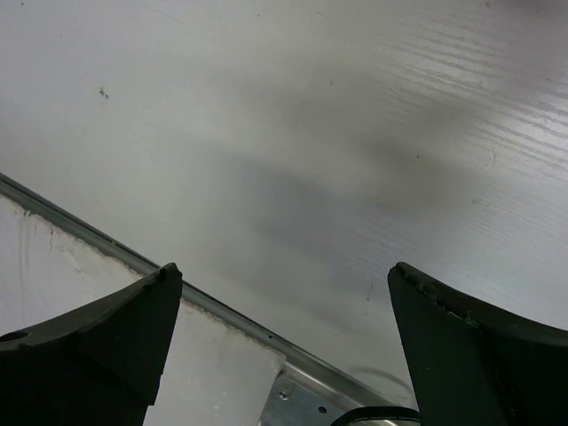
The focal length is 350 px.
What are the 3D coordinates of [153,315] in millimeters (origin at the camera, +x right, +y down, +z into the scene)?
(-45, 34, 117)

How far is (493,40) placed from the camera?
0.165m

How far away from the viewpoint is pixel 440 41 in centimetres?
17.2

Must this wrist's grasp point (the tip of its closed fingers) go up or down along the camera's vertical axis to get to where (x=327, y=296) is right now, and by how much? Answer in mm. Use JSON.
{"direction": "down", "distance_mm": 32}

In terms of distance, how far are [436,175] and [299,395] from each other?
0.180m

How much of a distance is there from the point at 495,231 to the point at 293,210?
4.59 inches

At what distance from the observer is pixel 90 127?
10.82 inches

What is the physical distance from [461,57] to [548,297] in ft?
0.443

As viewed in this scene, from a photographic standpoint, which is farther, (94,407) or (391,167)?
(391,167)

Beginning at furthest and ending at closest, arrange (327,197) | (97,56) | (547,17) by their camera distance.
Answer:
(97,56) → (327,197) → (547,17)

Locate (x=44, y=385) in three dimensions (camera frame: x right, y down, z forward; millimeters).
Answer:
(-46, 32, 65)

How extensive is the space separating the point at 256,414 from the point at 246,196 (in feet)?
0.588

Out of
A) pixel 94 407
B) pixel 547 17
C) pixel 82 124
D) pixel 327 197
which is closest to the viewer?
pixel 94 407

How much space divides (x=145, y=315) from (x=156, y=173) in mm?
173

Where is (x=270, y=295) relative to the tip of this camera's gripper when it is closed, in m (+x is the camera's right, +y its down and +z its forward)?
(-0.011, 0.035, 0.105)

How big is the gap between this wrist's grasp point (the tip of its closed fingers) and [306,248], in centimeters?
8.4

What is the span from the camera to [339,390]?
24.8 centimetres

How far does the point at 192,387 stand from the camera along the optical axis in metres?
0.304

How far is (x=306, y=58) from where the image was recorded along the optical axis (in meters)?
0.199

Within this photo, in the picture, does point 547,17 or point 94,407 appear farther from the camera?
point 547,17

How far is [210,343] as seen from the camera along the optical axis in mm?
281

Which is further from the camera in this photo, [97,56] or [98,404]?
[97,56]

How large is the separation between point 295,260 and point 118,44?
19.6 centimetres

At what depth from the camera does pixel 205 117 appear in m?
0.233

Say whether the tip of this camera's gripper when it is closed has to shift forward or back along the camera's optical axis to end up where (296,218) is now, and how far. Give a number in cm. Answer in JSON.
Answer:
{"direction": "forward", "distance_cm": 8.0}

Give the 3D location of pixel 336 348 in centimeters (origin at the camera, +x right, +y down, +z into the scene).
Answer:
(3.4, 9.3, 24.5)

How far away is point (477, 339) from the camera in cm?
7.9
